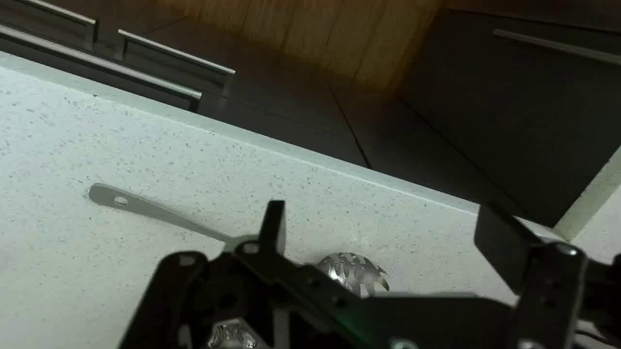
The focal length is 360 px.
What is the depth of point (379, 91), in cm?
121.8
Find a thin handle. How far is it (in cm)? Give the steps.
Location: (106, 195)
Edges: (90, 190), (226, 234)
Apparent size = √((226 − 90)² + (234 − 190)²) = 143 px
Real size ≈ 15.0 cm
Depth = focal length × real size ÷ apparent size = 360 × 15.0 ÷ 143 = 37.8 cm
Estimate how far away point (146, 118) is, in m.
0.347
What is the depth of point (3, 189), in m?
0.368
